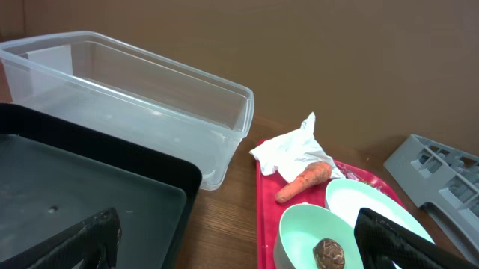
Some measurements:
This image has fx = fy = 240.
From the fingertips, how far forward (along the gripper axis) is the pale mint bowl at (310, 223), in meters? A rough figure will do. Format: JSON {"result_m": 0.17}
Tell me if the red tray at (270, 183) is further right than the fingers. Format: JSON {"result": true}
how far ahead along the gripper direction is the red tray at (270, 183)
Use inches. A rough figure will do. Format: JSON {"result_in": 10}
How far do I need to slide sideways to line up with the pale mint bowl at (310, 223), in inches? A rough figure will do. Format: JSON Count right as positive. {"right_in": 4}
